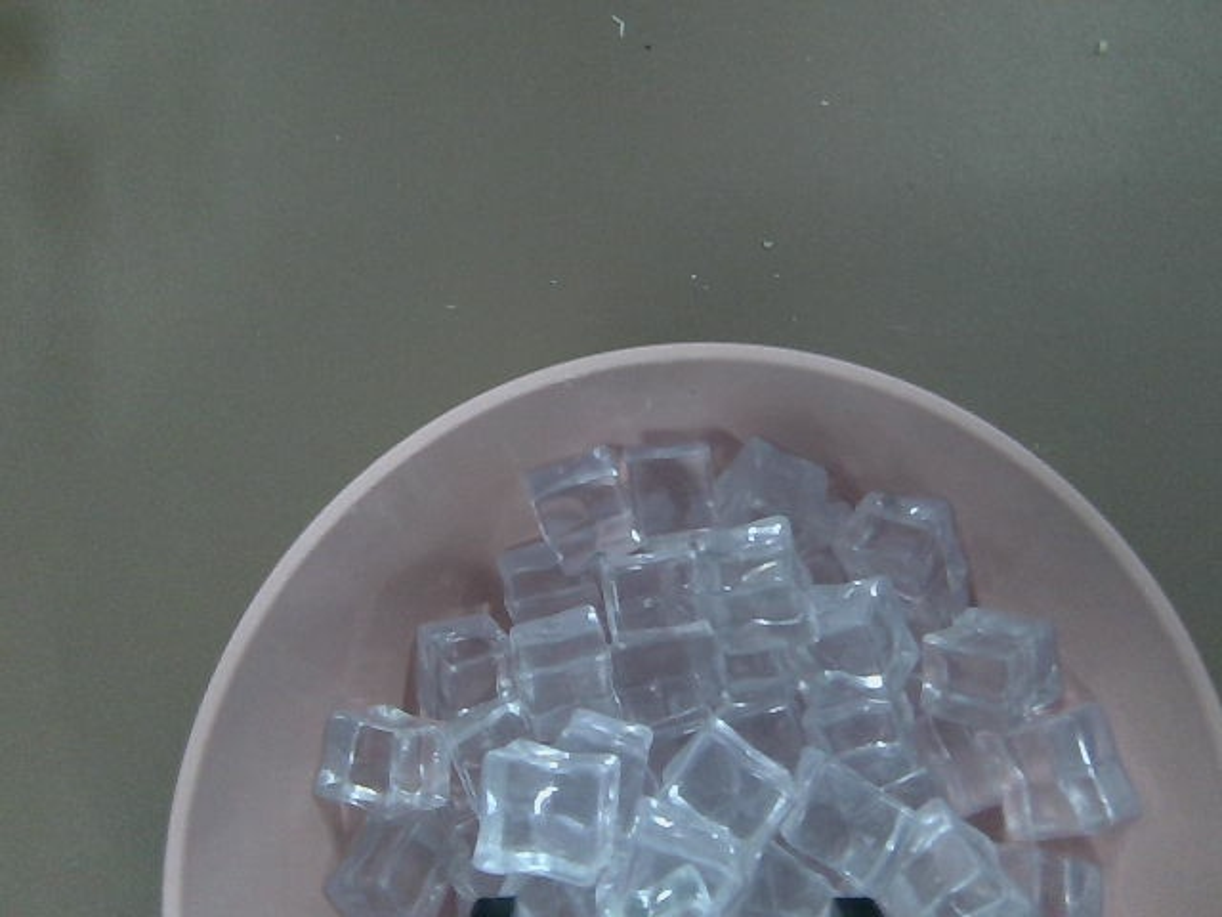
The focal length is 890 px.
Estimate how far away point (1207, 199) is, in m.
0.280
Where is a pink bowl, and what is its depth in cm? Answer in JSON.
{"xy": [401, 549], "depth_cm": 19.9}
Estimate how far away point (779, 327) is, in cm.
27.4
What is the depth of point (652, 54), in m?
0.283
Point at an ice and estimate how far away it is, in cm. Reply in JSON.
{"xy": [384, 755], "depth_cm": 21.0}
